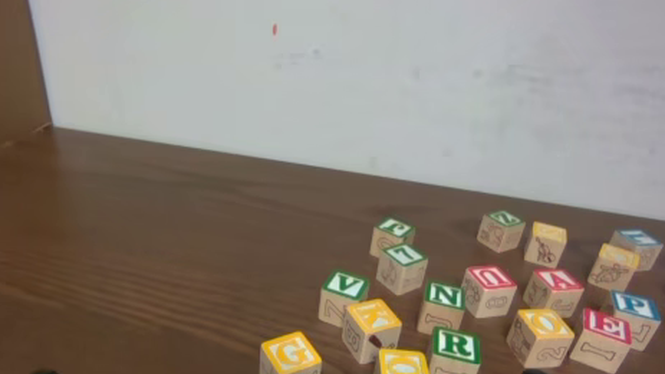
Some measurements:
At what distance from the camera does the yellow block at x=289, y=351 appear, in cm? 29.6
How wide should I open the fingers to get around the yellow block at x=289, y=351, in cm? 2.7
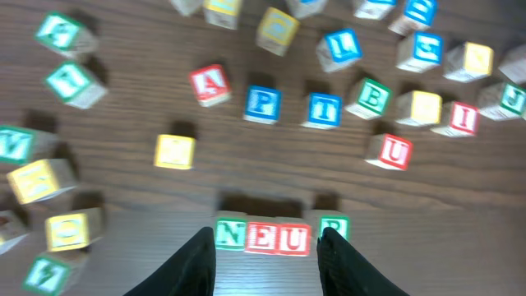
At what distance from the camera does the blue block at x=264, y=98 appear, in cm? 25.7
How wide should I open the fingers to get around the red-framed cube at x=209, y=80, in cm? 3.3
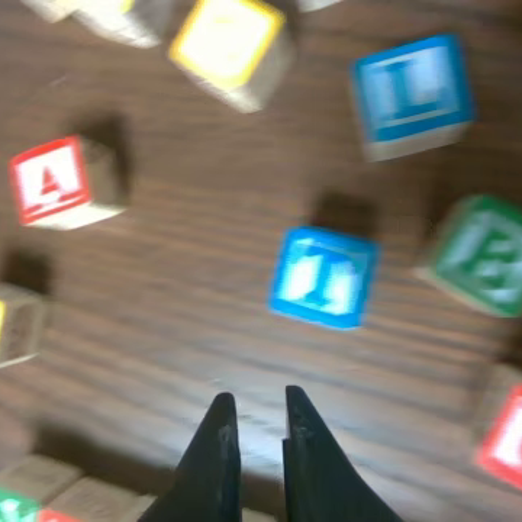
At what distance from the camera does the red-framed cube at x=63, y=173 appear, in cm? 18.6
